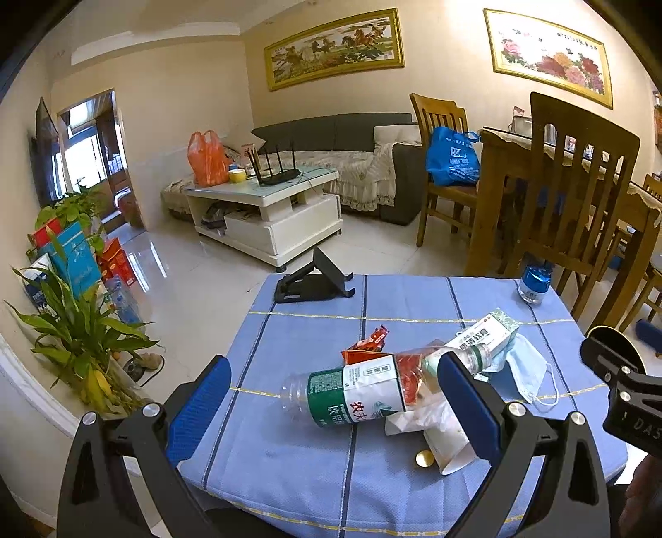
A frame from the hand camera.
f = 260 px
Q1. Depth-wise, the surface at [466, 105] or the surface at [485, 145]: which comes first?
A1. surface at [485, 145]

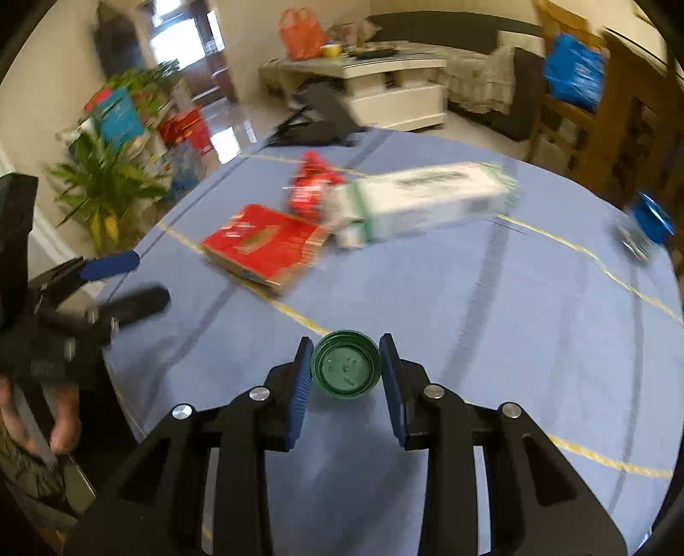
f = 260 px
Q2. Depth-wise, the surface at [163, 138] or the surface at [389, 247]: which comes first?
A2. surface at [389, 247]

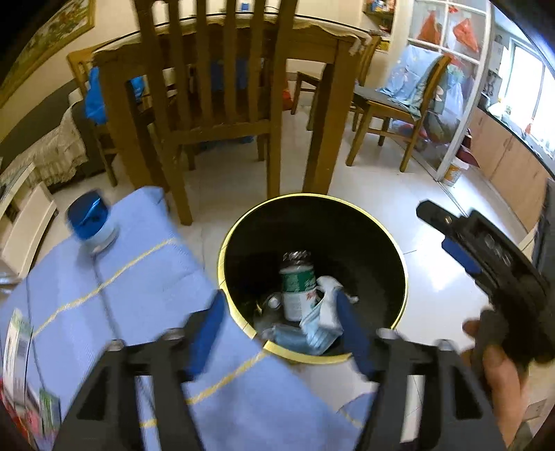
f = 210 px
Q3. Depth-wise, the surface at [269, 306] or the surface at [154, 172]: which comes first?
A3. surface at [269, 306]

